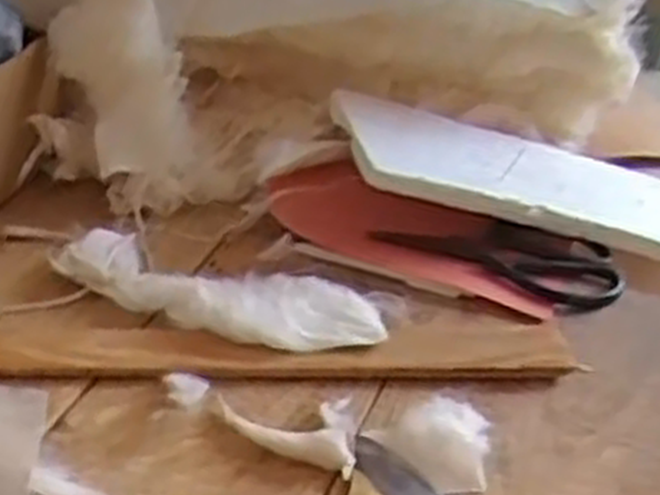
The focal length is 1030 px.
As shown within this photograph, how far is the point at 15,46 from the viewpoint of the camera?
808 mm

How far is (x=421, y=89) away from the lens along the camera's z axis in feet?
3.456

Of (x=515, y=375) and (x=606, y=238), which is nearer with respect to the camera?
(x=515, y=375)

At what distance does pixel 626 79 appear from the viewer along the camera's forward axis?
111.3 centimetres

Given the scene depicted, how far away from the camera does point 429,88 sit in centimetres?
105.7

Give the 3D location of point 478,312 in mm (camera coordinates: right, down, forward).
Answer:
(109, 49, 796)

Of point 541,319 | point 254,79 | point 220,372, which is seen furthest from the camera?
point 254,79

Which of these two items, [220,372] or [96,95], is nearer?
[220,372]

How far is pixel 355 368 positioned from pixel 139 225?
0.237 metres

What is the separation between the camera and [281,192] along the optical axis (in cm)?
85.8

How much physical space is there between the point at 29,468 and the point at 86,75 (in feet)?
1.248

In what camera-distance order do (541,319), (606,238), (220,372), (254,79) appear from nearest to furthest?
(220,372) < (541,319) < (606,238) < (254,79)

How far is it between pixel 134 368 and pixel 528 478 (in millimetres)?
265

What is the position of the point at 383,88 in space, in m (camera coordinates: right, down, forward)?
(0.051, -0.157, 1.053)

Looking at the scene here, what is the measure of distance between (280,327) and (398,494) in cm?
14.7

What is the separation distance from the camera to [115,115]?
861mm

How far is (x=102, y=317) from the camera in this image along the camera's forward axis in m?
0.722

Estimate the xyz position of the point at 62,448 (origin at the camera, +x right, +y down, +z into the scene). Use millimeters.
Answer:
(-167, 126, 628)

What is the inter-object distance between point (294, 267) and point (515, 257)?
0.576ft

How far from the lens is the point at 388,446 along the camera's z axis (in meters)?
0.656

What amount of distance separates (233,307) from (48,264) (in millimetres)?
158

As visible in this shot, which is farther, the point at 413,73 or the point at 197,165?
the point at 413,73

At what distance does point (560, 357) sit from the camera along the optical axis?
750 mm
